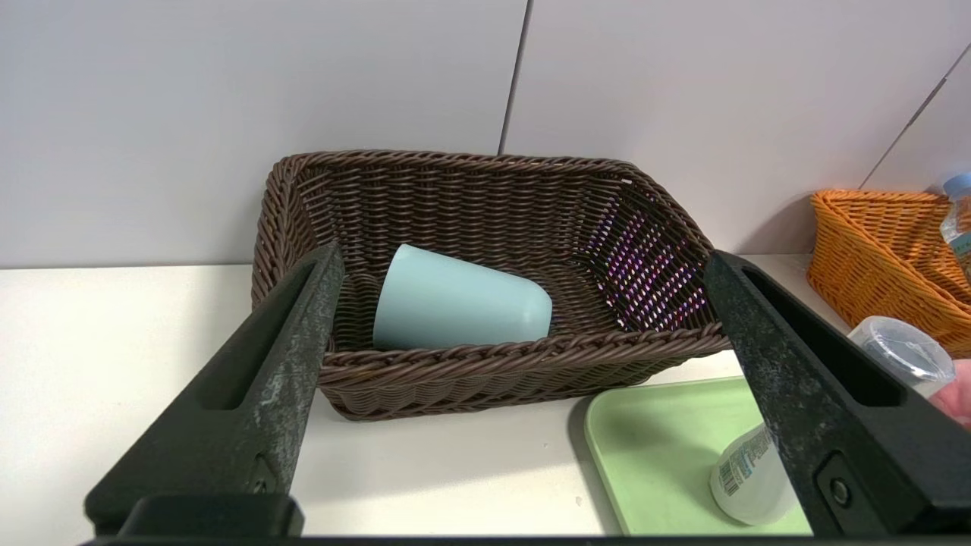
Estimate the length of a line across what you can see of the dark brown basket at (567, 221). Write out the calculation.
True size ≈ 18.8 cm
Edge pixels: (475, 155), (498, 406)
Size in the image = √((498 - 475)² + (406 - 155)²) = 252 px
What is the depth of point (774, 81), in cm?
39.8
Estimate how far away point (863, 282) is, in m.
0.445
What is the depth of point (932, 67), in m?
0.424
